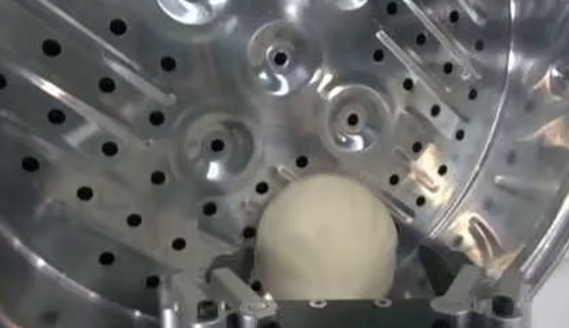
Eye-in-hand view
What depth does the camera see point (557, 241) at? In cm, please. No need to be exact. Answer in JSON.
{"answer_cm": 21}
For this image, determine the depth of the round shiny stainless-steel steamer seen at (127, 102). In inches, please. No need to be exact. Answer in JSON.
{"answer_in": 8}
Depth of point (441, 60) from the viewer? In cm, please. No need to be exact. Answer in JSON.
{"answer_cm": 24}
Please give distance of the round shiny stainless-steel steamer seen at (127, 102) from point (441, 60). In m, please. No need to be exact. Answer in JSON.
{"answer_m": 0.16}
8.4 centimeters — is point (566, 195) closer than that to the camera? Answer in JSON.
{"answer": false}
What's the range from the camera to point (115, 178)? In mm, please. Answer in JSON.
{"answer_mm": 212}
